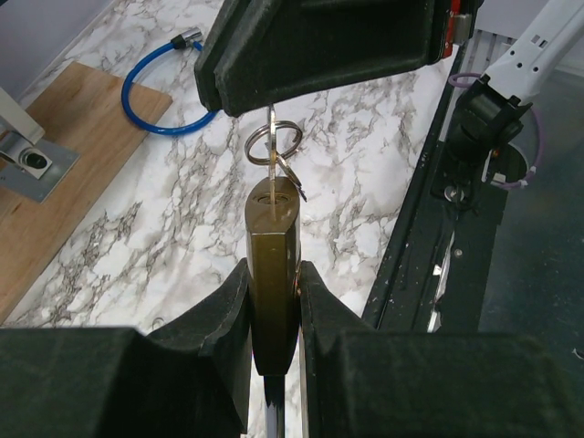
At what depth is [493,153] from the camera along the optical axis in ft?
1.97

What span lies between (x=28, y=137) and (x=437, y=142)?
64.6cm

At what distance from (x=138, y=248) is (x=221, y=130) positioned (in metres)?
0.24

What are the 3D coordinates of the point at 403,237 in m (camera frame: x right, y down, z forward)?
(0.164, 0.022, 0.537)

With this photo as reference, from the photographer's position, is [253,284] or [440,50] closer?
[253,284]

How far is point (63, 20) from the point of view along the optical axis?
69.5 centimetres

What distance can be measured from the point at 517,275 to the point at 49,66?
0.90 meters

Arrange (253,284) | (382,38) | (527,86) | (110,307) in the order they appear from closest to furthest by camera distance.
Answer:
1. (253,284)
2. (382,38)
3. (527,86)
4. (110,307)

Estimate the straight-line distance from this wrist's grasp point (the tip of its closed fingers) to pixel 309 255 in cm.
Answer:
37.7

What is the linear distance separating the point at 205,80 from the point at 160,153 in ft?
1.78

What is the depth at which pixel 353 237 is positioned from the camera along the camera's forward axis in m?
0.54

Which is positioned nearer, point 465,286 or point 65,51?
point 465,286

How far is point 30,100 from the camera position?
644 millimetres

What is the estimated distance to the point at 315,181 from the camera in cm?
57.8

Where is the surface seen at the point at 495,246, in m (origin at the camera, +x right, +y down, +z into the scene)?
(0.299, 0.035, 0.529)

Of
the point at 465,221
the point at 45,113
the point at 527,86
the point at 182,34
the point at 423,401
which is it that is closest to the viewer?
the point at 423,401

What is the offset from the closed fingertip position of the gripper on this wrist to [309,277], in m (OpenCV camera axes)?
(0.011, -0.001, -0.033)

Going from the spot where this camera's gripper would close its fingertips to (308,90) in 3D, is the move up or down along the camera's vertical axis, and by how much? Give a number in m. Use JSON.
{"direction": "up", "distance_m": 0.060}

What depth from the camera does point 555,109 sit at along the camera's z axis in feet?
2.09

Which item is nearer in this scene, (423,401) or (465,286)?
(423,401)

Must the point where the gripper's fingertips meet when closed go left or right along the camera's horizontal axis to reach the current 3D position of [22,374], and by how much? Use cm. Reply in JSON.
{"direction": "left", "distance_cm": 1.7}

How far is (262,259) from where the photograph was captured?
0.09 meters

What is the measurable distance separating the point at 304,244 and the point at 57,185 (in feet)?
1.31

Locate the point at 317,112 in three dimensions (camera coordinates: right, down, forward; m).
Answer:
(0.040, -0.197, 0.637)

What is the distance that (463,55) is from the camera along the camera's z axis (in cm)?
69.6

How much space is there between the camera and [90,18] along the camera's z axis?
0.74 m

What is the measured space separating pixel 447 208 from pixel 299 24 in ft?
1.69
